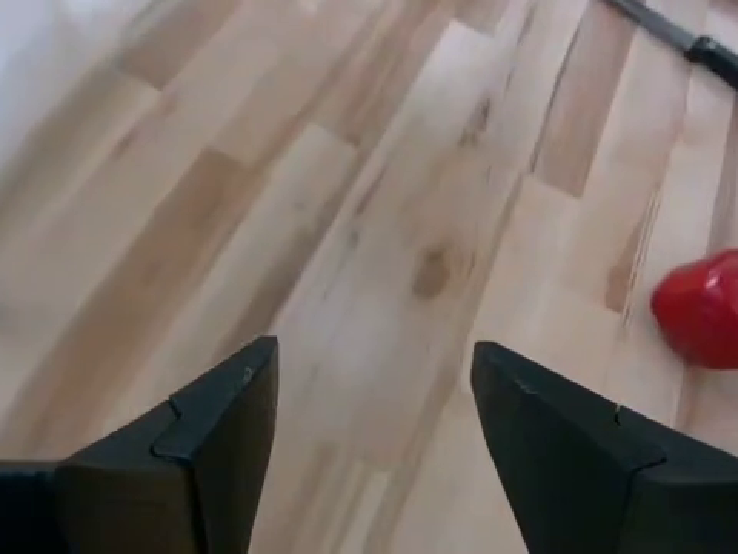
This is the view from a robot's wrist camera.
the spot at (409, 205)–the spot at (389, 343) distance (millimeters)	89
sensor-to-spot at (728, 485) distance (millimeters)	48
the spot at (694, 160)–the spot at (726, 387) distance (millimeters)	167
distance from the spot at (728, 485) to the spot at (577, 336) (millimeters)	265
